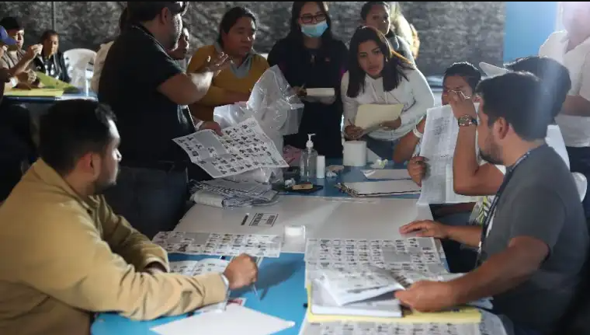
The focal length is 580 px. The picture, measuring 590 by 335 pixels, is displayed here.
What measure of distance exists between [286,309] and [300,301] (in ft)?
0.15

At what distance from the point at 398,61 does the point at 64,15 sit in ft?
13.3

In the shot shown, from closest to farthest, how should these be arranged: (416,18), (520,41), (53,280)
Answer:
(53,280) → (520,41) → (416,18)

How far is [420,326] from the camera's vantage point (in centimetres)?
108

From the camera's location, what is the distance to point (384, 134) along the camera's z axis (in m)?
2.51

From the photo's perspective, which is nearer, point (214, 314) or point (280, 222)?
point (214, 314)

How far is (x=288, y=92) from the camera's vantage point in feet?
7.77

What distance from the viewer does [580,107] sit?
2170 mm

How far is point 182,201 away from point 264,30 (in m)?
3.72

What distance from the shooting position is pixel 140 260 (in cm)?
130

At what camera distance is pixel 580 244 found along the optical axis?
1296 mm

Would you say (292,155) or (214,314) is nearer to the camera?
(214,314)

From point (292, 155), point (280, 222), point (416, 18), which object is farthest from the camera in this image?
point (416, 18)

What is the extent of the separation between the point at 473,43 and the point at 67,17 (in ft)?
12.4

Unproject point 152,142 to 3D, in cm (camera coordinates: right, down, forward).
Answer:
(-46, -8, 186)

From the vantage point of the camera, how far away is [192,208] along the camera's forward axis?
72.1 inches

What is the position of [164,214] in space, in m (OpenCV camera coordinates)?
(-0.41, 0.15, 1.83)

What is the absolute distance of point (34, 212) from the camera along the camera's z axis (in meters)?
1.12

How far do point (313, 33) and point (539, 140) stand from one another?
166 centimetres

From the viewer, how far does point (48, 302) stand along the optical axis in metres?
1.15

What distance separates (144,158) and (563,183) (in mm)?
1240

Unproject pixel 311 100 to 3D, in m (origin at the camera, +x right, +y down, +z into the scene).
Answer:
(0.08, -0.31, 2.70)

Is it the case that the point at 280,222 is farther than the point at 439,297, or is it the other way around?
the point at 280,222
